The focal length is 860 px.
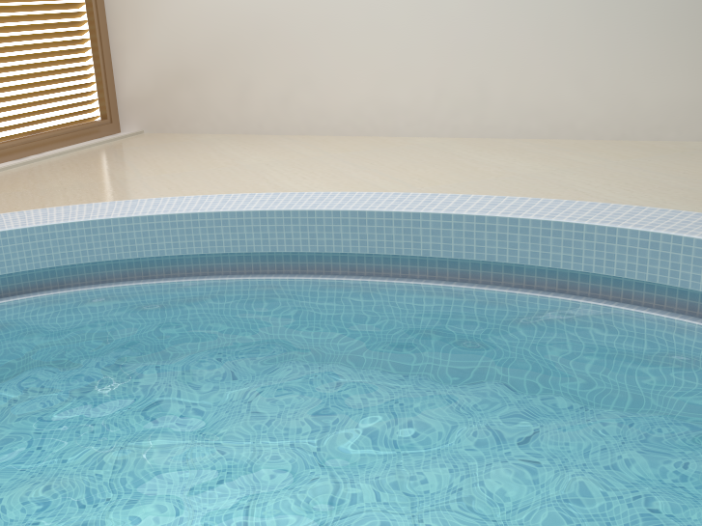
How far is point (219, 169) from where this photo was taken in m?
5.35

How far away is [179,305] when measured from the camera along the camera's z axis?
12.2 ft

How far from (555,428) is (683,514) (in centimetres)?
50

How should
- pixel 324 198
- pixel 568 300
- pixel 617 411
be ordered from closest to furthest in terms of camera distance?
pixel 617 411, pixel 568 300, pixel 324 198

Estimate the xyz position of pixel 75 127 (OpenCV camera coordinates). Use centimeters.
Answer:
(-216, -106, 666)

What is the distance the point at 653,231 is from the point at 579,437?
114 centimetres

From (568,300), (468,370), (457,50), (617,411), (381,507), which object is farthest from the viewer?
(457,50)

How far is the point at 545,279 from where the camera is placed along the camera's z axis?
3711 mm

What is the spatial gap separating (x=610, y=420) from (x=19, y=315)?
2485 mm

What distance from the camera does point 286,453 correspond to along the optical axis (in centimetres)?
245

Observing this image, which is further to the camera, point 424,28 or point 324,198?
point 424,28

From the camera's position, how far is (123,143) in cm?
658

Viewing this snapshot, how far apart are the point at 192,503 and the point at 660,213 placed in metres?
2.28

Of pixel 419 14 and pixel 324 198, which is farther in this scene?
pixel 419 14

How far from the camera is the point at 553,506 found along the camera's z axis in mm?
2153

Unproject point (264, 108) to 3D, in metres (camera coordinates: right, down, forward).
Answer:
(-0.67, -1.18, 6.58)

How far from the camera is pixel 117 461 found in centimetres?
243

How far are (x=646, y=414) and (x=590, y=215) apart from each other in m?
1.15

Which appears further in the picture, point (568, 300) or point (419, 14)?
point (419, 14)

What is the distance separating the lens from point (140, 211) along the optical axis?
13.0 feet

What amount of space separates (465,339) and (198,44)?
427 centimetres

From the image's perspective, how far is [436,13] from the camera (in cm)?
588

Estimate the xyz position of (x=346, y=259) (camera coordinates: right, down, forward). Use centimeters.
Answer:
(-2, -2, 402)
